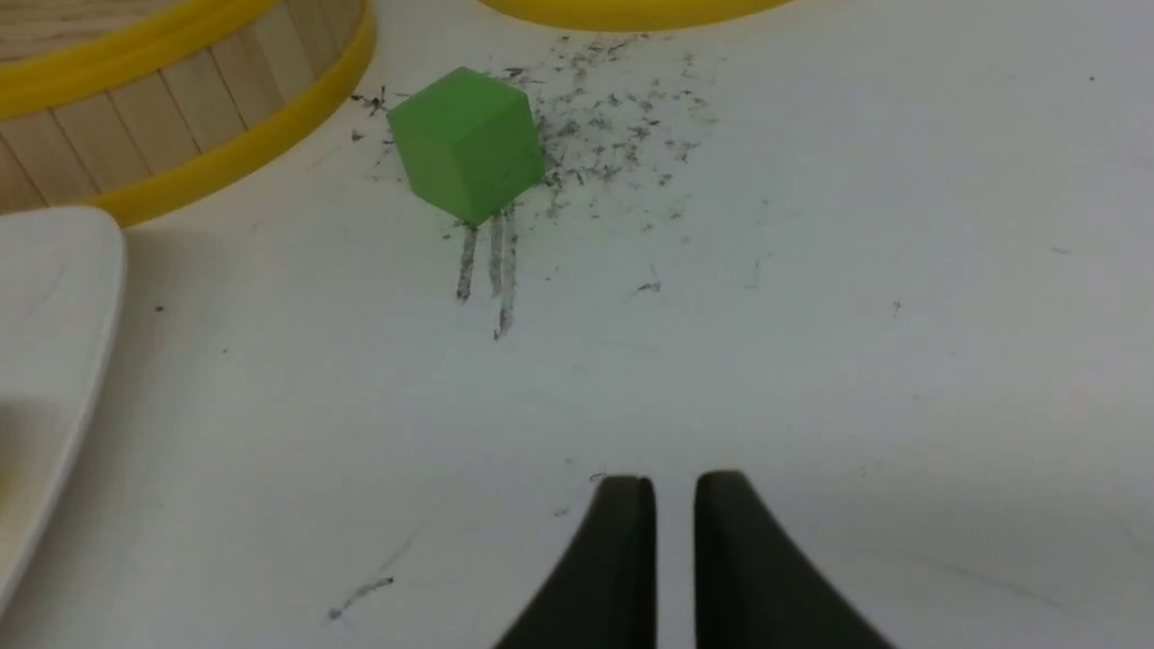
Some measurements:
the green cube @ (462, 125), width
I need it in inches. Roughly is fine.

2

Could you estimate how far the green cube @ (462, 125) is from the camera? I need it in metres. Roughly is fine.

0.32

